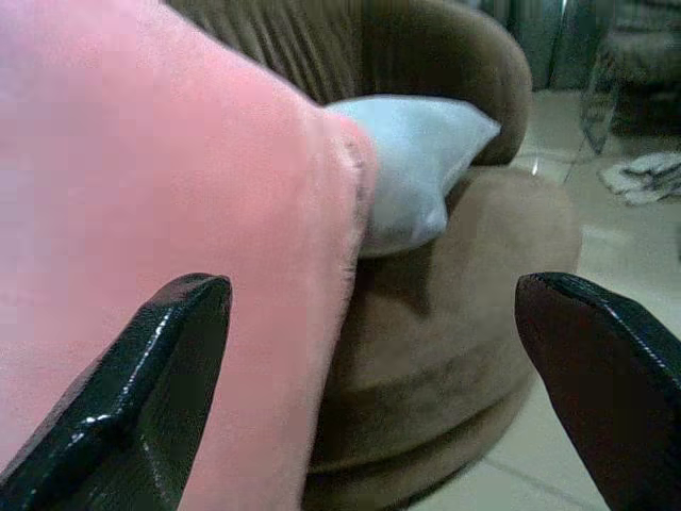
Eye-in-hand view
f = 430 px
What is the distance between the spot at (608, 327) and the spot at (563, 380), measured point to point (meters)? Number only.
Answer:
0.019
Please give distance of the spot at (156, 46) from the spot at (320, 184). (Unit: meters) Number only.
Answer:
0.110
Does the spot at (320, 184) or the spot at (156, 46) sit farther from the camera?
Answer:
spot at (320, 184)
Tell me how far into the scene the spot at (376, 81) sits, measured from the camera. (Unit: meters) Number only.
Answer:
0.845
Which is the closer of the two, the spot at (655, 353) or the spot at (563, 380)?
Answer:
spot at (655, 353)
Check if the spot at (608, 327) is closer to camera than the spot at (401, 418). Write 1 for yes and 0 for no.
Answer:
1
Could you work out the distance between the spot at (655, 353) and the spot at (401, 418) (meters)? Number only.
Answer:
0.434
